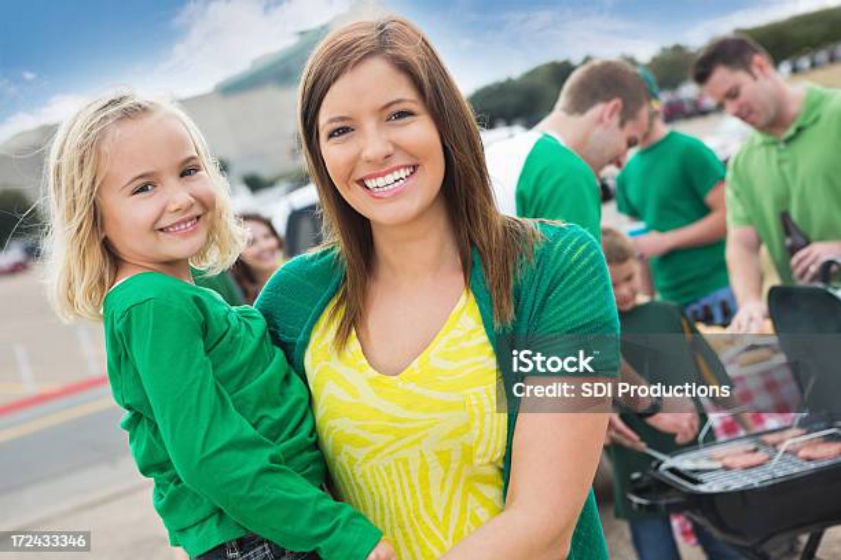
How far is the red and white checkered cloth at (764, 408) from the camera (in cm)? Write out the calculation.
Opposite edges: (790, 370), (671, 521)
Real span ~ 40.5 cm
Span in the image = sqrt((790 - 671)**2 + (521 - 370)**2) = 192 px
Focal length ~ 940 px
Depth = focal length * real span / span in the image = 940 * 40.5 / 192 = 198.3 cm
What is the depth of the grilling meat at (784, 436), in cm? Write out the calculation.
Opposite edges: (762, 441), (804, 430)
Real span ~ 9.2 cm
Span in the image = sqrt((804 - 762)**2 + (441 - 430)**2) = 43 px
Depth = focal length * real span / span in the image = 940 * 9.2 / 43 = 201.1 cm
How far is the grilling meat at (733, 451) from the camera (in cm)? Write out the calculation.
Opposite edges: (711, 458), (753, 445)
Real span ~ 9.4 cm
Span in the image = sqrt((753 - 711)**2 + (458 - 445)**2) = 44 px
Depth = focal length * real span / span in the image = 940 * 9.4 / 44 = 200.8 cm
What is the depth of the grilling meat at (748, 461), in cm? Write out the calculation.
Opposite edges: (722, 463), (770, 458)
Real span ~ 10.0 cm
Span in the image = sqrt((770 - 722)**2 + (463 - 458)**2) = 48 px
Depth = focal length * real span / span in the image = 940 * 10.0 / 48 = 195.8 cm
